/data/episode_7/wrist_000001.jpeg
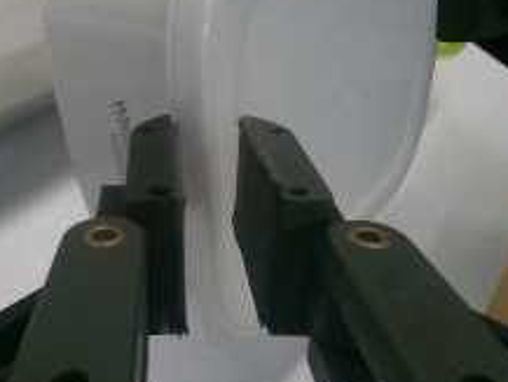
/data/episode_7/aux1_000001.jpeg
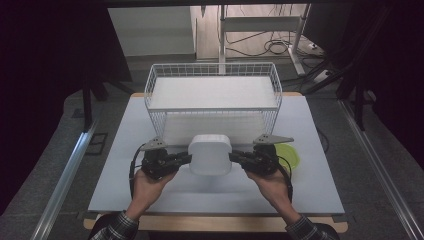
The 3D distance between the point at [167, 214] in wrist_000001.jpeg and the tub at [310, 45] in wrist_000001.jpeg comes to 3.7 in.
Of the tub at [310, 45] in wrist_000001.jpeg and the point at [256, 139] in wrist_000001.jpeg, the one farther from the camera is the tub at [310, 45] in wrist_000001.jpeg.
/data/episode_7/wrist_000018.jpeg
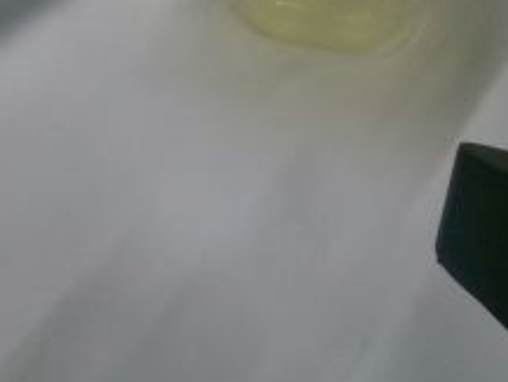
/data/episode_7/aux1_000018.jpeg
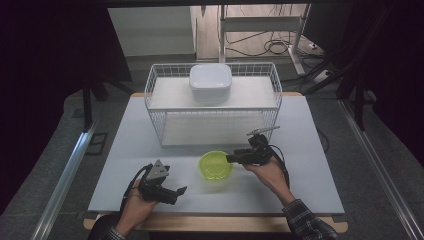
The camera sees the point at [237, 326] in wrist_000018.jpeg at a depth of 5.2 in.
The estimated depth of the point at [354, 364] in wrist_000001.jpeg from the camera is 2.9 in.
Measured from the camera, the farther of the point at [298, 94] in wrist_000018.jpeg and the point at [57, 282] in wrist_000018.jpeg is the point at [298, 94] in wrist_000018.jpeg.
